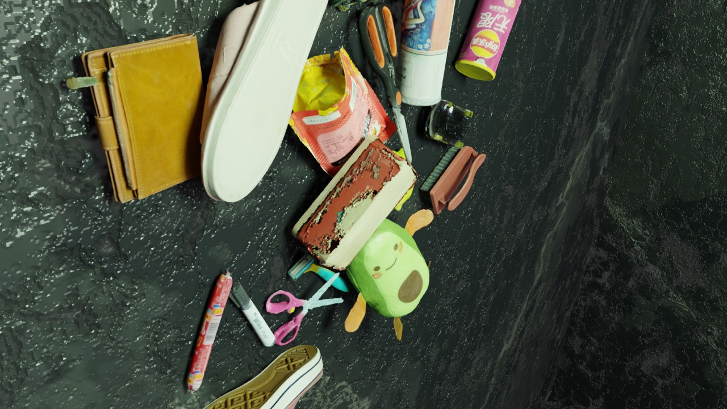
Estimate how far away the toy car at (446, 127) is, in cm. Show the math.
Edge pixels: (427, 115), (467, 129)
Actual span parallel to the image plane: about 7.2 cm
Span in pixels = sqrt((467 - 427)^2 + (129 - 115)^2) = 42 px
Focal length: about 520 px
Distance = focal length * actual span / span in pixels = 520 * 7.2 / 42 = 89.1 cm
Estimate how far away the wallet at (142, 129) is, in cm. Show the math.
Edge pixels: (131, 43), (131, 199)
Actual span parallel to the image plane: about 13.7 cm
Span in pixels = 199 - 43 = 156 px
Distance = focal length * actual span / span in pixels = 520 * 13.7 / 156 = 45.7 cm
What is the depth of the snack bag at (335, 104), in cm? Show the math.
Edge pixels: (324, 54), (383, 141)
Actual span parallel to the image plane: about 13.5 cm
Span in pixels = sqrt((383 - 324)^2 + (141 - 54)^2) = 105 px
Distance = focal length * actual span / span in pixels = 520 * 13.5 / 105 = 66.9 cm
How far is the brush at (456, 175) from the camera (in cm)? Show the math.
Edge pixels: (480, 153), (434, 214)
Actual span parallel to the image plane: about 14.0 cm
Span in pixels = sqrt((480 - 434)^2 + (214 - 153)^2) = 76 px
Distance = focal length * actual span / span in pixels = 520 * 14.0 / 76 = 95.8 cm
